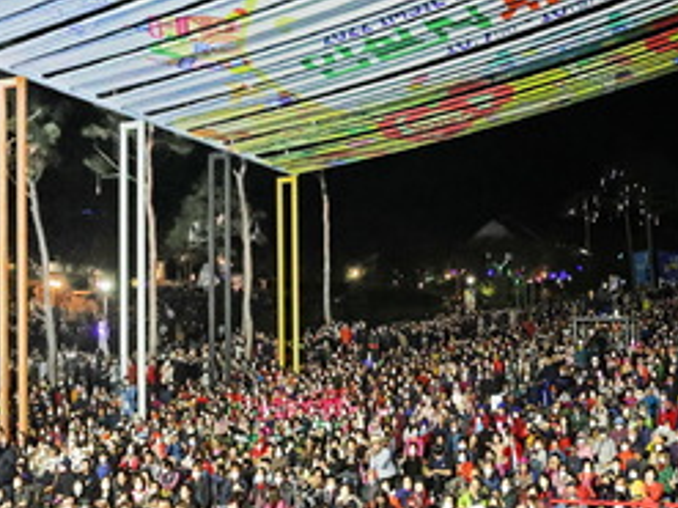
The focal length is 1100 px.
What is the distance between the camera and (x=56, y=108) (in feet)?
93.5

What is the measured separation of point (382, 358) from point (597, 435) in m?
11.0

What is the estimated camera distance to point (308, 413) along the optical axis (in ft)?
60.0

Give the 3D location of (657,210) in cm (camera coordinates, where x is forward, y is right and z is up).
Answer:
(6558, 1855, 254)

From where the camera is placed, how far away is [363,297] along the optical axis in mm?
67191

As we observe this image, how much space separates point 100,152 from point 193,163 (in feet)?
32.4

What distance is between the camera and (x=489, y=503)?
11.1 meters

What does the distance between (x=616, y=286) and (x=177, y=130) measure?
1352 inches

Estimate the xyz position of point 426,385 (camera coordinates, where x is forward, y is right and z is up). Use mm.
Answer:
(19365, 1525, -2318)

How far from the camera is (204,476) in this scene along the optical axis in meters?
12.8

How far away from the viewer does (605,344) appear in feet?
70.9

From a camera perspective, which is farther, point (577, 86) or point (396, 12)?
point (577, 86)

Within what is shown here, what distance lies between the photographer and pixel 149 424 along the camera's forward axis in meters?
17.6

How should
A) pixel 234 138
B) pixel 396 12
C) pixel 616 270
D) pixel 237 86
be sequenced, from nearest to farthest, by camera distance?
1. pixel 396 12
2. pixel 237 86
3. pixel 234 138
4. pixel 616 270

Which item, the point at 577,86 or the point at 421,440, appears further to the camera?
the point at 577,86

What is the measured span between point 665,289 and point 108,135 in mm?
23546

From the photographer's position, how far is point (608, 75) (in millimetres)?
17974

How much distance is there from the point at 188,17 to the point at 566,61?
6.24 meters

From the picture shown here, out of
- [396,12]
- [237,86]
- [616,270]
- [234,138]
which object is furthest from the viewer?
[616,270]

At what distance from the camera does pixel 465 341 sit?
25.8 meters

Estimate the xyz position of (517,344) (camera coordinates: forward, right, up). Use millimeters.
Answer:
(23127, 3696, -1897)

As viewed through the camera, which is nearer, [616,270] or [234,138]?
[234,138]

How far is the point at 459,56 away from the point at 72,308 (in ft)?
150
